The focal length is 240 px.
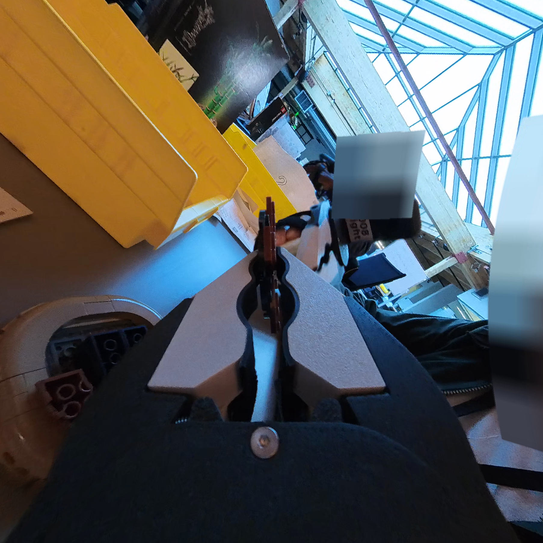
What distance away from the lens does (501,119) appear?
16.348ft

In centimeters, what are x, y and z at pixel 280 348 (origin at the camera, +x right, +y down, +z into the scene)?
(1.3, 10.8, 33.7)

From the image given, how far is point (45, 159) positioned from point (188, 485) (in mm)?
248

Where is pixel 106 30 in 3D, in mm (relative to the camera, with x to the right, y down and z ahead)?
(-205, -301, 307)

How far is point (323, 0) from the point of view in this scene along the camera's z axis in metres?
4.56

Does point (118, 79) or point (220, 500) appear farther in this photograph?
point (118, 79)

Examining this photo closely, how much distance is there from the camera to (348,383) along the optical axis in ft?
0.21

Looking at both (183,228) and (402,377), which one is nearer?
(402,377)

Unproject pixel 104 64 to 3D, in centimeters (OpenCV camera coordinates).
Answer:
(-21.6, -26.9, 31.9)

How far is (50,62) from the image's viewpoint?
157mm

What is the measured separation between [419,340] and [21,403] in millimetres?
480

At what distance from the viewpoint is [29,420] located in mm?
99

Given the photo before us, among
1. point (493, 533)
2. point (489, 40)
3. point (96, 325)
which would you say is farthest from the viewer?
point (489, 40)

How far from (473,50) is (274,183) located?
7.37 m

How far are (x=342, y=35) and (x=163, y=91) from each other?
633.6 centimetres

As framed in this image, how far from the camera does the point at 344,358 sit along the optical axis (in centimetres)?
7.1

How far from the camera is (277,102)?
1.19 metres

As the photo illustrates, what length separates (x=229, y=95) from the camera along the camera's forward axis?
1.510 ft

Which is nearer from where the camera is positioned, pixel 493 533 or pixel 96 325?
pixel 493 533

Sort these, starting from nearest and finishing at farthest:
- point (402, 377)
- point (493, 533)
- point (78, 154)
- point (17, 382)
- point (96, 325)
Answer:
point (493, 533) < point (402, 377) < point (17, 382) < point (96, 325) < point (78, 154)

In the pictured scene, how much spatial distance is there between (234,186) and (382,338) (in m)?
0.34

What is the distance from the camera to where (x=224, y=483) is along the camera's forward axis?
0.145ft

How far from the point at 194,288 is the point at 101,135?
15.1 cm
